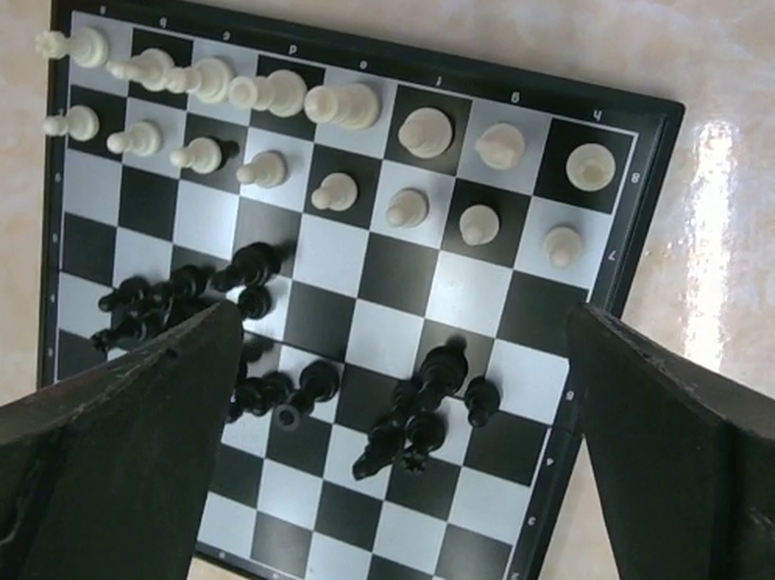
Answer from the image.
**Question:** Would the claim 'the white pawn at <81, 125> sits to the left of the small cream pawn at <334, 195> from the camera's view' be a mistake?
**Answer:** no

**Question:** If the gripper must move away from the white pawn at <81, 125>, should it shift left or right in this view?
**Answer:** right

